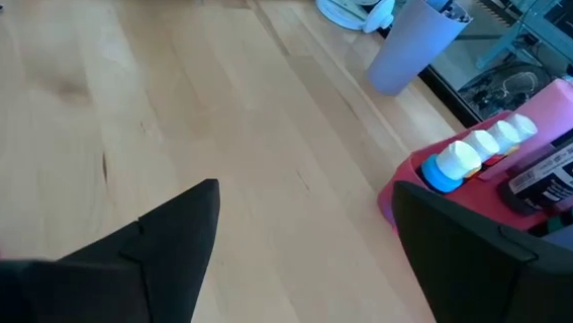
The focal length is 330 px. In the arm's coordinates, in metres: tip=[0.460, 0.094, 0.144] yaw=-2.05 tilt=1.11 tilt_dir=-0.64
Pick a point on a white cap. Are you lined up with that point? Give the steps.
White cap: at (458, 161)
Spot straight below the gripper: (221, 312)
Offset right in the image ≈ 0.162 m
Offset up in the image ≈ 0.102 m
Image right, in the arm's axes = (cos(yaw), sin(yaw)) = (cos(-2.05), sin(-2.05)) = (-0.461, -0.887)
Image up, in the arm's axes = (-sin(yaw), cos(yaw)) = (0.887, -0.461)
Move = offset right × image right + offset up × image up = 0.162 × (-0.461, -0.887) + 0.102 × (0.887, -0.461) = (0.016, -0.191) m
Target = tip + move = (0.460, 0.094) + (0.016, -0.191) = (0.476, -0.097) m
Length of the move = √(0.016² + (-0.191)²) = 0.192 m
Lined up (within 0.02 m)? 0.192 ≥ 0.02, so no
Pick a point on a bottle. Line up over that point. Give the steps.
Bottle: at (561, 105)
Spot straight below the gripper: (221, 312)
Offset right in the image ≈ 0.307 m
Offset up in the image ≈ 0.189 m
Image right, in the arm's axes = (cos(yaw), sin(yaw)) = (cos(-2.05), sin(-2.05)) = (-0.461, -0.887)
Image up, in the arm's axes = (-sin(yaw), cos(yaw)) = (0.887, -0.461)
Move = offset right × image right + offset up × image up = 0.307 × (-0.461, -0.887) + 0.189 × (0.887, -0.461) = (0.026, -0.359) m
Target = tip + move = (0.460, 0.094) + (0.026, -0.359) = (0.486, -0.265) m
Length of the move = √(0.026² + (-0.359)²) = 0.360 m
Lined up to begin with (within 0.02 m)? 0.360 ≥ 0.02, so no
